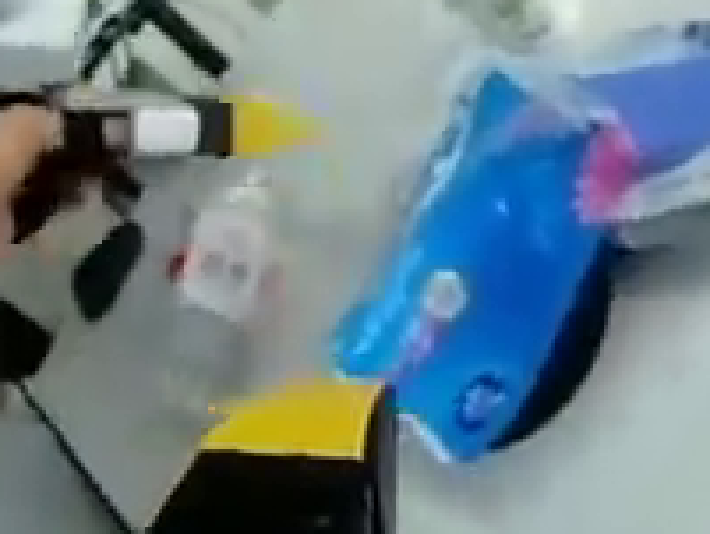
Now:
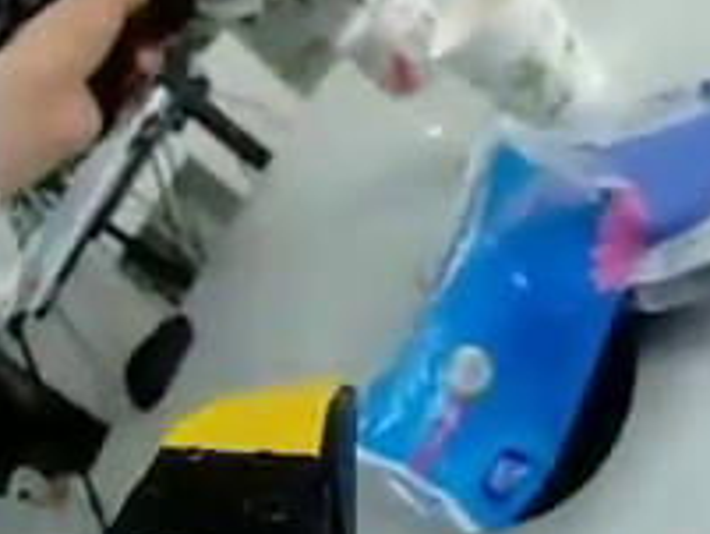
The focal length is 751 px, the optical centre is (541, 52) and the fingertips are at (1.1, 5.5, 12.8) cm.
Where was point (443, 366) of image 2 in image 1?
[419, 289]
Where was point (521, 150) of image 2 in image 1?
[511, 78]
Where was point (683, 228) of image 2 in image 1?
[669, 166]
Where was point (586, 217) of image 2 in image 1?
[571, 147]
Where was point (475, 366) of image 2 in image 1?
[451, 290]
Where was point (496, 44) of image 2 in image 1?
out of view
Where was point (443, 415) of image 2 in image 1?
[418, 339]
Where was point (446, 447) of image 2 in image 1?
[421, 371]
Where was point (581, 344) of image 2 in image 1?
[561, 275]
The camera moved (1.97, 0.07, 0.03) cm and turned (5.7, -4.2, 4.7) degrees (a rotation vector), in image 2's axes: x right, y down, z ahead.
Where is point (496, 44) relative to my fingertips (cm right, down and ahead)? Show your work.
In image 1: out of view, so can't triangulate
Estimated depth ≈ 38.7 cm
Right of the camera = (x − centre x) × depth ÷ focal length = (496 − 541) × 38.7 ÷ 751 = -2.3 cm
Down from the camera = (y − centre y) × depth ÷ focal length = (44 − 52) × 38.7 ÷ 751 = -0.4 cm
Offset = (right, down, depth) − fingertips = (-2.3, -0.4, 38.7) − (1.1, 5.5, 12.8) = (-3.4, -5.9, 25.9) cm
Between the fingers? no
